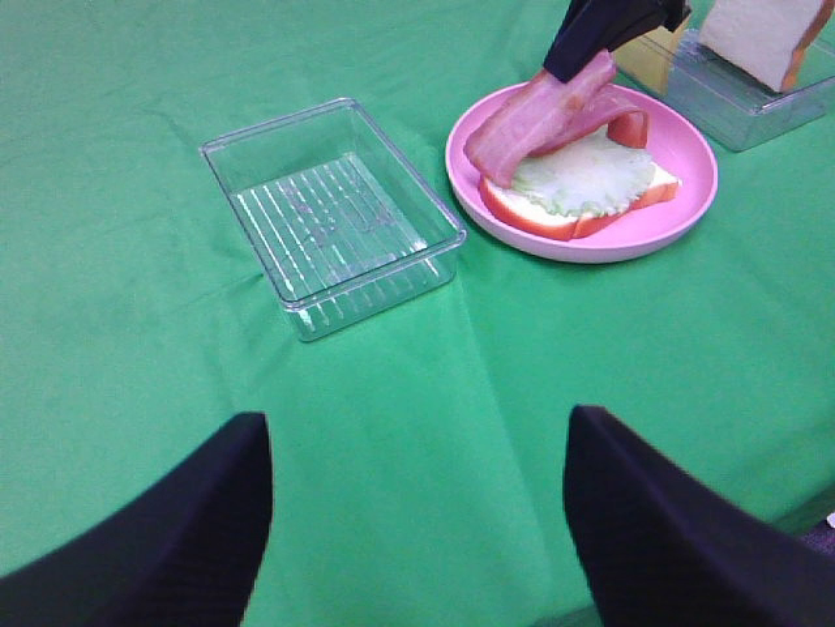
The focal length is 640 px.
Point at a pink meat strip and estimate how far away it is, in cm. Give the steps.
Location: (535, 116)
Endpoints: (481, 172), (602, 50)
Size in pixels = sqrt((602 - 481)^2 + (172 - 50)^2) = 172 px
True size: about 12.0 cm
Distance from the camera = focal length * true size / size in pixels = 640 * 12.0 / 172 = 44.7 cm
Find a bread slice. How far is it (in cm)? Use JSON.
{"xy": [763, 35], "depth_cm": 60.3}
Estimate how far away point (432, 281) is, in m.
0.457
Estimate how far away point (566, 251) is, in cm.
45.9
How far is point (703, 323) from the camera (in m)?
0.441
